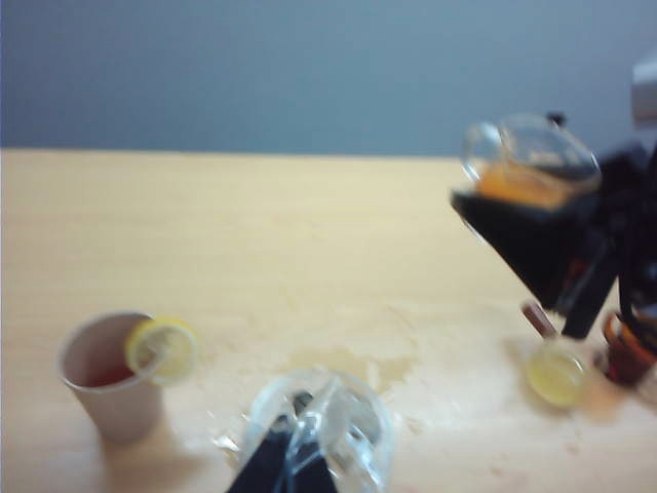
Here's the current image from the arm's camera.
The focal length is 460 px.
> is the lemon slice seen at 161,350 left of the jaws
yes
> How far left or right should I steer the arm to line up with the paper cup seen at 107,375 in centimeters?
18.3 cm to the left
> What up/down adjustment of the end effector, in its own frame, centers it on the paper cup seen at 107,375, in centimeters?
20.1 cm down
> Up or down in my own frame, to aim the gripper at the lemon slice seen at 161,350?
down
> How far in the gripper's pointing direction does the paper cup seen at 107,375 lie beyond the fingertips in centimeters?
about 22.2 cm
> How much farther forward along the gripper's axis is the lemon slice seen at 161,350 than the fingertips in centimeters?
about 20.4 cm
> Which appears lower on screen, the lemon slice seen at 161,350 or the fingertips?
the fingertips
